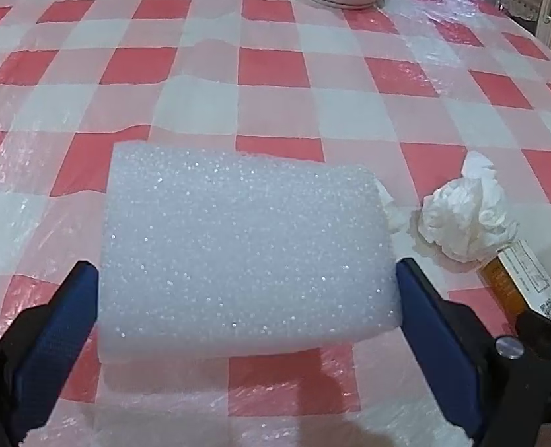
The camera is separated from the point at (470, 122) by 29.5 centimetres.
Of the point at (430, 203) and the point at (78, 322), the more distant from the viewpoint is the point at (430, 203).
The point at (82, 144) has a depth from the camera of 23.7 centimetres.
